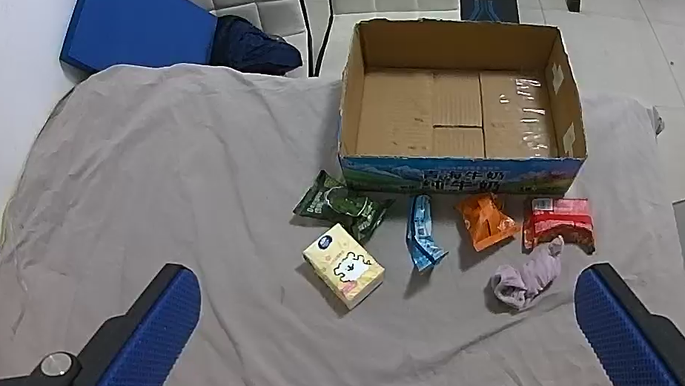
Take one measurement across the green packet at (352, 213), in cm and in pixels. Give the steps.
True span ≈ 11.7 cm
Endpoints: (306, 192), (379, 225)
Apparent span = sqrt((379 - 306)^2 + (225 - 192)^2) = 80 px
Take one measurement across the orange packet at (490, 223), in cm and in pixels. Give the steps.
True span ≈ 7.2 cm
Endpoints: (480, 195), (499, 244)
Apparent span = sqrt((499 - 480)^2 + (244 - 195)^2) = 53 px
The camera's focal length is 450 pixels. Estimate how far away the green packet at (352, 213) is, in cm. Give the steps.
Distance = focal length * true span / apparent span = 450 * 11.7 / 80 = 65.8 cm
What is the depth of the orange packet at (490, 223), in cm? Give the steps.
Distance = focal length * true span / apparent span = 450 * 7.2 / 53 = 61.1 cm
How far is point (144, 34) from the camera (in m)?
0.978
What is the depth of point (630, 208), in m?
0.605
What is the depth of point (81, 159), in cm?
67.5
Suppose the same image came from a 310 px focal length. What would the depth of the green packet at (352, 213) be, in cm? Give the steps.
Distance = focal length * true span / apparent span = 310 * 11.7 / 80 = 45.3 cm
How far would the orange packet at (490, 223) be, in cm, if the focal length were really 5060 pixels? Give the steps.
Distance = focal length * true span / apparent span = 5060 * 7.2 / 53 = 687.4 cm
